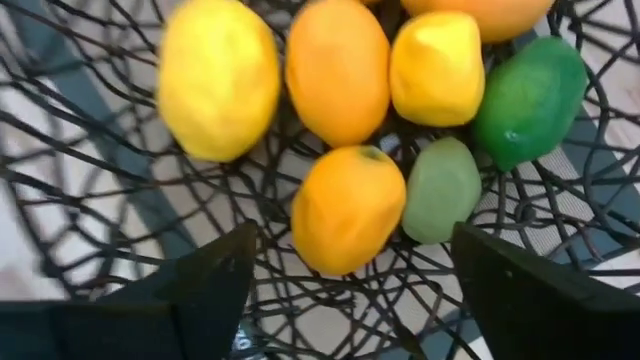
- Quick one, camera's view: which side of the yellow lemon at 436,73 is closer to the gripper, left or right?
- left
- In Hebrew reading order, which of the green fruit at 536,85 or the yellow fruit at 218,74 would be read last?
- the yellow fruit
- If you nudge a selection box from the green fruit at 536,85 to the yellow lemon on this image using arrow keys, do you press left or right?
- left
